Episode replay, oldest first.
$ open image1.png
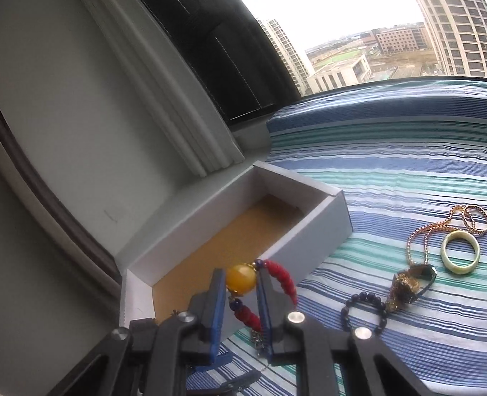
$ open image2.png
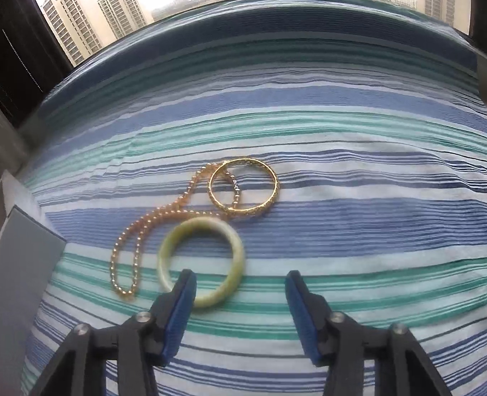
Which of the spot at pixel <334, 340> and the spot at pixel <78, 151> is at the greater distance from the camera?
The spot at pixel <78, 151>
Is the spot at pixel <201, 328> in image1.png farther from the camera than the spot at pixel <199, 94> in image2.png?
No
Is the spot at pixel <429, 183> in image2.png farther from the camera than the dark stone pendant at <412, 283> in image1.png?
No
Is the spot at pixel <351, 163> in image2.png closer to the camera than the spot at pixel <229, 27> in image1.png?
Yes
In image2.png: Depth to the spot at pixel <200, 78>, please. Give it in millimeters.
Approximately 422 mm
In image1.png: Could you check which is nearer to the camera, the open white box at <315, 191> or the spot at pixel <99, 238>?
The open white box at <315, 191>
